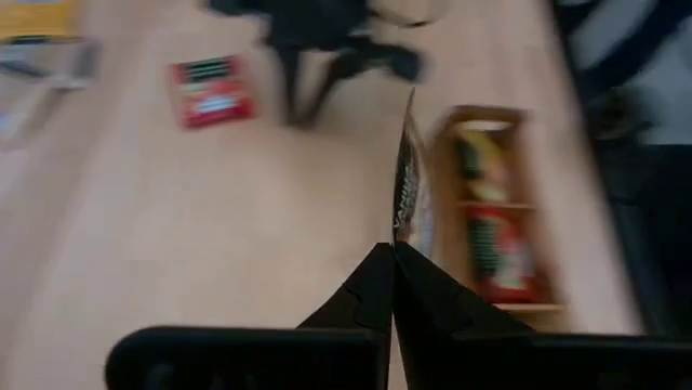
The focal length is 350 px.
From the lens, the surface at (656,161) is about 15 inches away.
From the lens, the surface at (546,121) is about 15 inches away.
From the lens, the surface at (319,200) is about 12 inches away.
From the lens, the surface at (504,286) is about 10 inches away.
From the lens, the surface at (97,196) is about 11 inches away.
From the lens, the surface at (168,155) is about 12 inches away.
